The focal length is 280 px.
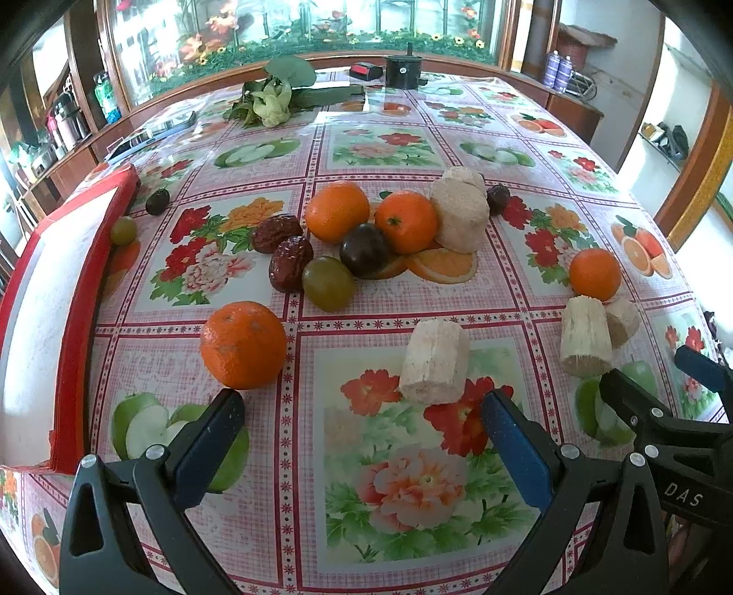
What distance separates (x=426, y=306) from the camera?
0.137m

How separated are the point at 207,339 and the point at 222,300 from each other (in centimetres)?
4.9

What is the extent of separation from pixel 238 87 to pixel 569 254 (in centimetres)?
62.8

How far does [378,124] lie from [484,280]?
0.219 metres

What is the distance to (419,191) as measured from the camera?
188 mm

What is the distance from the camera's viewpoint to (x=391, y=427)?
107mm

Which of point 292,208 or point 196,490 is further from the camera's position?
point 292,208

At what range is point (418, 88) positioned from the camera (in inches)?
14.32

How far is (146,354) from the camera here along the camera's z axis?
120 millimetres

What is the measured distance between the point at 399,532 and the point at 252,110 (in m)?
0.392

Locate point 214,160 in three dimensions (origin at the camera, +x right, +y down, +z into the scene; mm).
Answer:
(-149, -149, 225)

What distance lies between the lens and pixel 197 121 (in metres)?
0.319

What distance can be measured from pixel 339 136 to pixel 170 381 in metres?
0.248

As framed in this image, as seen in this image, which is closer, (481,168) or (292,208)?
(292,208)

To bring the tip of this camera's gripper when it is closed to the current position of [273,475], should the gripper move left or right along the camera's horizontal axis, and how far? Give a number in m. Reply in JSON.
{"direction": "left", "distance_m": 0.036}

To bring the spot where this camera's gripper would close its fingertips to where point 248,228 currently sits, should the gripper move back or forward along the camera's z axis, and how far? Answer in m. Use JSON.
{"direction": "forward", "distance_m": 0.037}

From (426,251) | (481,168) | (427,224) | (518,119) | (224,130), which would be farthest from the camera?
(518,119)

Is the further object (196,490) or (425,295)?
(425,295)

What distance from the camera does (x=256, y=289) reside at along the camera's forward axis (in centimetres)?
14.2

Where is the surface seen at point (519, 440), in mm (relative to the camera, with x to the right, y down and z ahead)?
(51, 43, 75)

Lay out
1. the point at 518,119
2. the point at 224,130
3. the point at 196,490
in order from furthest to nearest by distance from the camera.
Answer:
the point at 518,119, the point at 224,130, the point at 196,490

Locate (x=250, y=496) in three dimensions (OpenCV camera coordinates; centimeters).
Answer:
(-4.5, 7.5, 8.9)

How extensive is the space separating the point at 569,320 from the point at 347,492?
12.8cm

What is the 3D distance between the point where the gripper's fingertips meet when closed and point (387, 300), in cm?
4.2

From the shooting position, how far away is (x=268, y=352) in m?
0.103

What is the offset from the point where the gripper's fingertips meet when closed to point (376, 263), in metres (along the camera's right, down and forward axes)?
(0.006, -0.056, 0.001)

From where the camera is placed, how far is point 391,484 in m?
0.094
